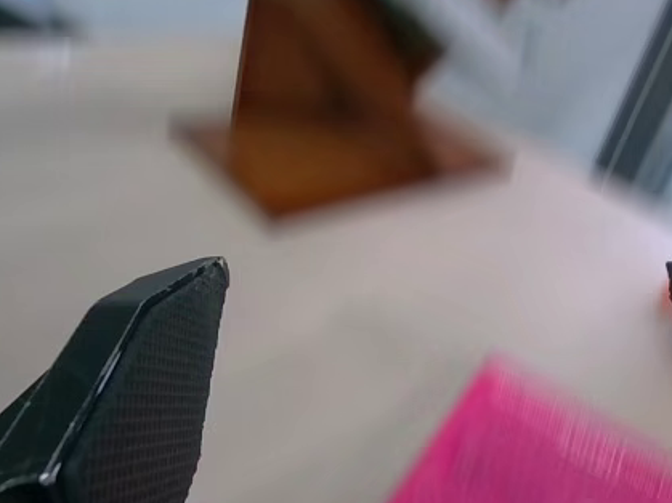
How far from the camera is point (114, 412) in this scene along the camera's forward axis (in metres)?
0.068

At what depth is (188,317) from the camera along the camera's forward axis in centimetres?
8.9

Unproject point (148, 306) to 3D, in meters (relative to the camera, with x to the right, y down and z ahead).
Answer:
(-0.023, 0.007, 0.080)

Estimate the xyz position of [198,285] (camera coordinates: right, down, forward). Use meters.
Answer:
(-0.020, 0.005, 0.094)

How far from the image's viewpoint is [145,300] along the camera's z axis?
8.0 cm

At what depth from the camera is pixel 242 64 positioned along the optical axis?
18.39 inches

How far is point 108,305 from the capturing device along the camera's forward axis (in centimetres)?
8.1

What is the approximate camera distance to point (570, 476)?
0.848 feet

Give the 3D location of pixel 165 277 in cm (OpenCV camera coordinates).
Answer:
(-2.3, 0.4, 9.0)

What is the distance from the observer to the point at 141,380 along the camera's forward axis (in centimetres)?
7.4

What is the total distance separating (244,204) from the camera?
0.427m

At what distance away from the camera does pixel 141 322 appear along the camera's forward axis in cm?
7.6
